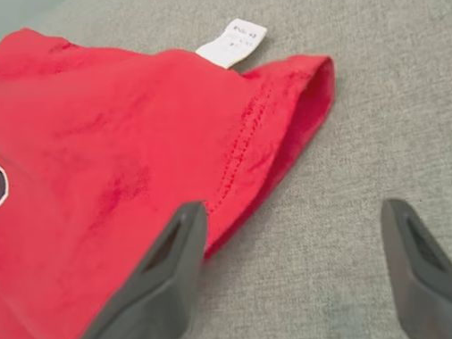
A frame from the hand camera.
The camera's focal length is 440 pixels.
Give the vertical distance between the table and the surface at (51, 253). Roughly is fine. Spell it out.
Two centimetres.
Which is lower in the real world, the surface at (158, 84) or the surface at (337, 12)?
The surface at (337, 12).
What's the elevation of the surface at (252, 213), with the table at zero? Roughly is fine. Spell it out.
Zero centimetres.
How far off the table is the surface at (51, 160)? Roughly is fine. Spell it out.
Three centimetres.
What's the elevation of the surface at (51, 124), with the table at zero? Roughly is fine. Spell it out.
Four centimetres.
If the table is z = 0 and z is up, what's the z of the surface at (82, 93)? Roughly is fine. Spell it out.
Three centimetres.
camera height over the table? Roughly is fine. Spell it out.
Fifteen centimetres.
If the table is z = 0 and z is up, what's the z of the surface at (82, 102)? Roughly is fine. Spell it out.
Three centimetres.
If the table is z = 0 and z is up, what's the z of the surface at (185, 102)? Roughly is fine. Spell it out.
Two centimetres.
